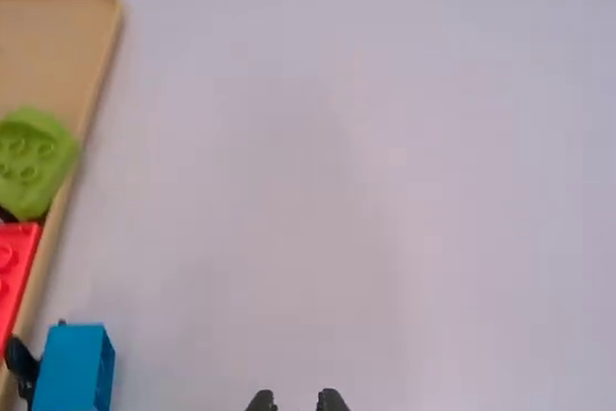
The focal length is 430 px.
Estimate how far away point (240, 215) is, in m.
0.23
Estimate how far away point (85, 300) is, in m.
0.20
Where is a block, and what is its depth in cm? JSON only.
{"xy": [74, 386], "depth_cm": 14.9}
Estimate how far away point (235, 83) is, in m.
0.28
